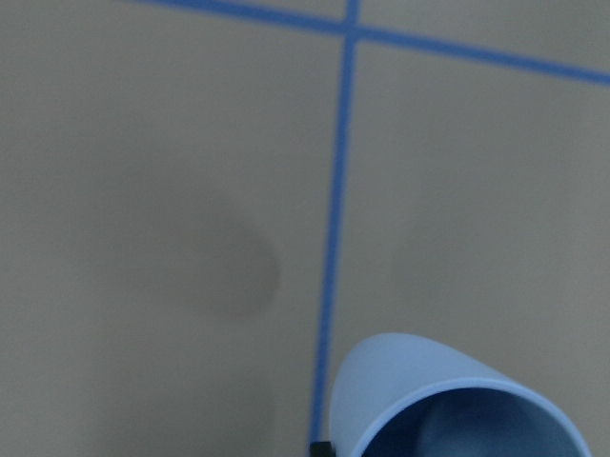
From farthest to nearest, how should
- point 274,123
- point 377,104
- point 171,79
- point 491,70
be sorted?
1. point 491,70
2. point 377,104
3. point 274,123
4. point 171,79

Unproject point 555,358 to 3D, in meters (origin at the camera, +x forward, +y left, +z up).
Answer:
(0.372, -0.210, -0.107)

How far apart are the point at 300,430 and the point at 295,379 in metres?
0.037

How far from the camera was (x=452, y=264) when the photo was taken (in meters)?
0.333

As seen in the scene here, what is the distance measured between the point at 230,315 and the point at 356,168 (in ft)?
0.424

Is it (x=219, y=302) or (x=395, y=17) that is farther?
(x=395, y=17)

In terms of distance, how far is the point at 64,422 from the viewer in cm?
26.0

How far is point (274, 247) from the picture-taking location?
28.9 centimetres

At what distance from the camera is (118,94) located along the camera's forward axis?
25.4 cm

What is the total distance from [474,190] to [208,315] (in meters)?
0.213

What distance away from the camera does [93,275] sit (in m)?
0.258

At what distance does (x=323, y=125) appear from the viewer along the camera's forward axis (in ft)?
0.962

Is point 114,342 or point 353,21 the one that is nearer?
point 114,342

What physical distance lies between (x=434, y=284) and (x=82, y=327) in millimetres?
237

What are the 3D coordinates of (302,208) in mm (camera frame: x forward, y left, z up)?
(293, 2, 15)

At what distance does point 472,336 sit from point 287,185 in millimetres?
188

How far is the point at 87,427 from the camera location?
264mm

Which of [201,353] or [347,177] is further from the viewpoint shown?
[347,177]

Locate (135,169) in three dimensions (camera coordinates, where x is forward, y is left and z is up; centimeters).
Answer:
(26.0, 9.9, 3.6)

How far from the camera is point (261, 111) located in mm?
280

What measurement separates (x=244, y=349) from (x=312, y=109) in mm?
163

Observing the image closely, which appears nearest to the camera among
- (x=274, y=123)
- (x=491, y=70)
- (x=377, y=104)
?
(x=274, y=123)

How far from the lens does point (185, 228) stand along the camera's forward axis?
27.1 cm
